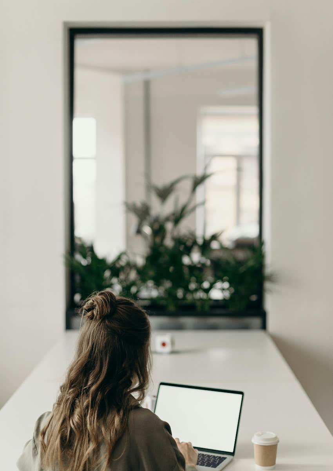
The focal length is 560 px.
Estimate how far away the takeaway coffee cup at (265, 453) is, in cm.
146.7
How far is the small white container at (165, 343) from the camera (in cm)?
262.5
